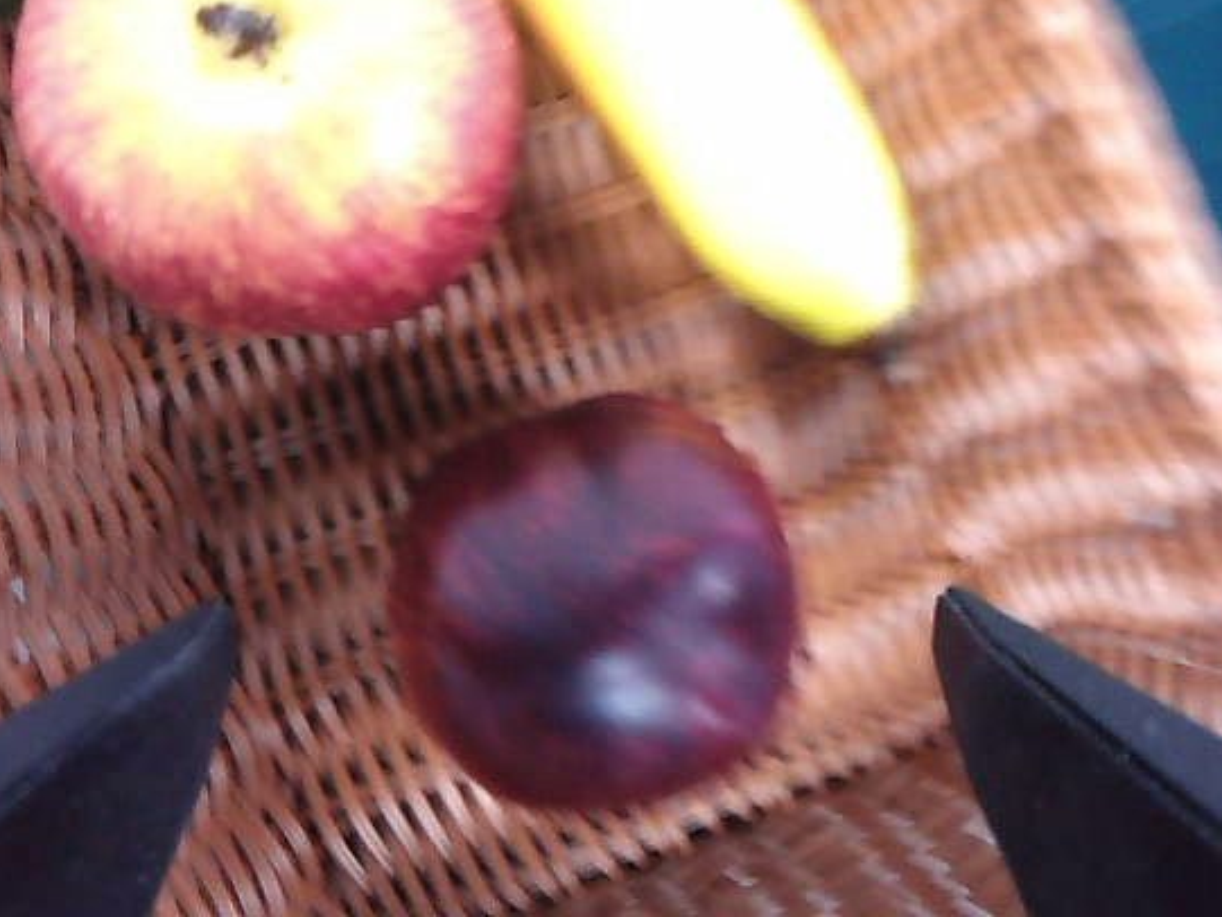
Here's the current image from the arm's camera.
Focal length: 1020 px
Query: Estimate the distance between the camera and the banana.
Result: 15.8 cm
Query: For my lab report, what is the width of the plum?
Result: 5.6 cm
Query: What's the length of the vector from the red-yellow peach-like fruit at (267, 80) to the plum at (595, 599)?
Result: 7.5 cm
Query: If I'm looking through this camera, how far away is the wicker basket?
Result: 17.0 cm
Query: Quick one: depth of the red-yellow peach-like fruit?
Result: 12.7 cm
